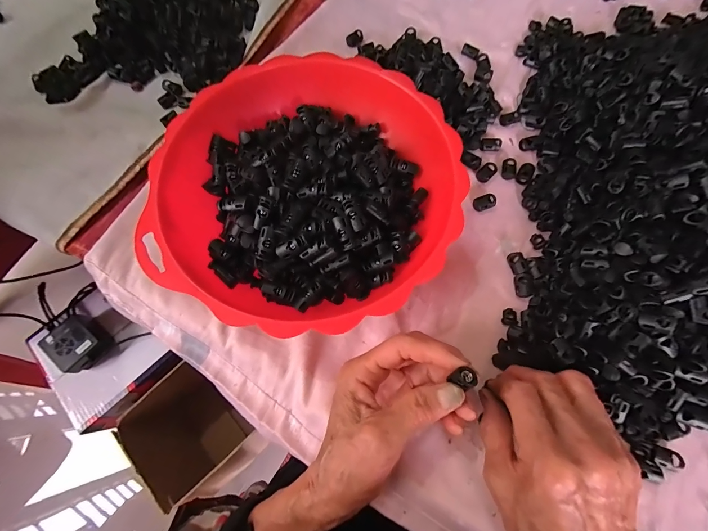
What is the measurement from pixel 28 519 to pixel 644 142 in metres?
2.882

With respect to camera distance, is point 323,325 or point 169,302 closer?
point 323,325

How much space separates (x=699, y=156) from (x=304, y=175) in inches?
12.39

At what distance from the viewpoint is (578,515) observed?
0.544ft

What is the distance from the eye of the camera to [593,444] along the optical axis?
0.176m

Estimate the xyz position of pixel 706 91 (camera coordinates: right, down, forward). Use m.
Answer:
(0.284, -0.140, 0.260)

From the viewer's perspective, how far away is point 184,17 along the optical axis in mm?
375

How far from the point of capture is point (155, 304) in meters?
0.297

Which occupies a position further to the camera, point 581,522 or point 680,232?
point 680,232

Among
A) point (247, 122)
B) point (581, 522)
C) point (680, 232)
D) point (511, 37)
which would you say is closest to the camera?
point (581, 522)

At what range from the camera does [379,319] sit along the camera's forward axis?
287 mm

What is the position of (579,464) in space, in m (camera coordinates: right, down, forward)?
(0.118, 0.104, 0.168)

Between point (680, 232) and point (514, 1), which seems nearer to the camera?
point (680, 232)

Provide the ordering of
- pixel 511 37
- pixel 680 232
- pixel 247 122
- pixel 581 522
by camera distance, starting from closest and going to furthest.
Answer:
1. pixel 581 522
2. pixel 680 232
3. pixel 247 122
4. pixel 511 37

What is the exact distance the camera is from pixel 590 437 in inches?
7.03

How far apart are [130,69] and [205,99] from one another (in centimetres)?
17.8

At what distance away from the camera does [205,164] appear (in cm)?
29.6

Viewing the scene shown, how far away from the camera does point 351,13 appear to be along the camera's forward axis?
39.8 centimetres

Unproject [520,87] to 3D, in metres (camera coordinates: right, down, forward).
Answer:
(0.188, -0.201, 0.364)

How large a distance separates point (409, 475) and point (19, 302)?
1054mm

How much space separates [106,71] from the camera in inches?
14.65

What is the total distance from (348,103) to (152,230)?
21.1cm

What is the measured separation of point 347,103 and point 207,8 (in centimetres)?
22.7
